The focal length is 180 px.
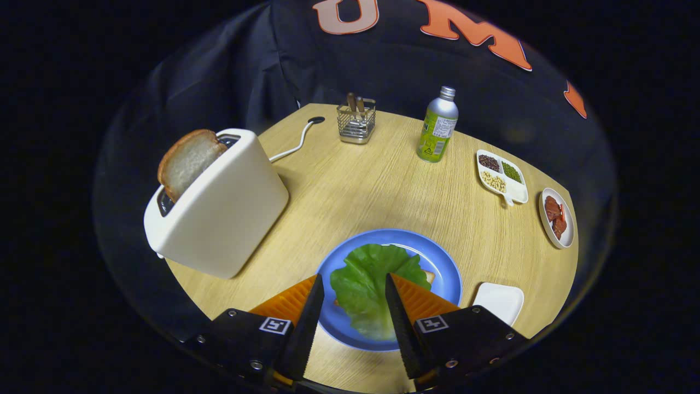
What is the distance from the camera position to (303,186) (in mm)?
363

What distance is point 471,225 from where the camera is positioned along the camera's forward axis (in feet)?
0.92

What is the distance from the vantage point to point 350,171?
383 millimetres

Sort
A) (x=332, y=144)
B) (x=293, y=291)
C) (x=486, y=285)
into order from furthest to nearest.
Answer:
(x=332, y=144) → (x=486, y=285) → (x=293, y=291)

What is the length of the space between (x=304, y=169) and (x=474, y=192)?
0.39 meters

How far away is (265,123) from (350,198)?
32.24 inches

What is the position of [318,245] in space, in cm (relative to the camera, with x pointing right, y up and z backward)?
(-6.0, -7.8, -28.3)

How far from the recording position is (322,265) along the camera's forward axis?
8.89 inches

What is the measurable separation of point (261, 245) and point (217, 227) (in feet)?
0.38

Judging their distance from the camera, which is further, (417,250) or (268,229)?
(268,229)

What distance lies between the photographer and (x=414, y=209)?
31.1 cm

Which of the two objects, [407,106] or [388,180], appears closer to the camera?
[388,180]

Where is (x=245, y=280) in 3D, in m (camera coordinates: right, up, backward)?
(-0.192, -0.154, -0.245)

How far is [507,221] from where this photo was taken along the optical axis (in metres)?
0.27

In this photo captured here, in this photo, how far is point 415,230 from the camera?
0.943 ft

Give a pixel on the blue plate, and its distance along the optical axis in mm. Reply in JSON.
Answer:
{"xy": [445, 273], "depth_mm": 219}

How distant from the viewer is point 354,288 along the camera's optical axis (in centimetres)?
18.6

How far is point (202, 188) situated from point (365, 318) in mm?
244
